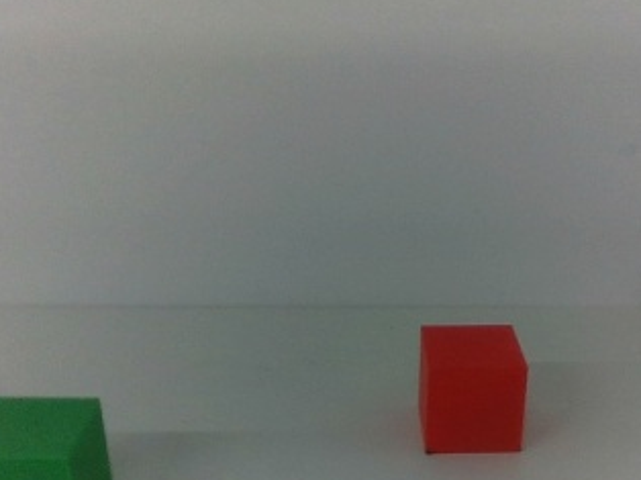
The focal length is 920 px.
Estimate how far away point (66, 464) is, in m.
0.389
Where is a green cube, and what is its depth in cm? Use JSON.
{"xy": [27, 458], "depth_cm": 38.9}
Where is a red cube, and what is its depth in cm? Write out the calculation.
Location: (470, 354)
Opposite edges: (473, 325), (473, 452)
Size in the image = 452 - 325 = 127 px
Physical size ≈ 6.8 cm
Depth = focal length · physical size / size in the image = 920 · 6.8 / 127 = 49.3 cm
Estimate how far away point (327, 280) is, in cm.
64.5
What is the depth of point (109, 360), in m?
0.549
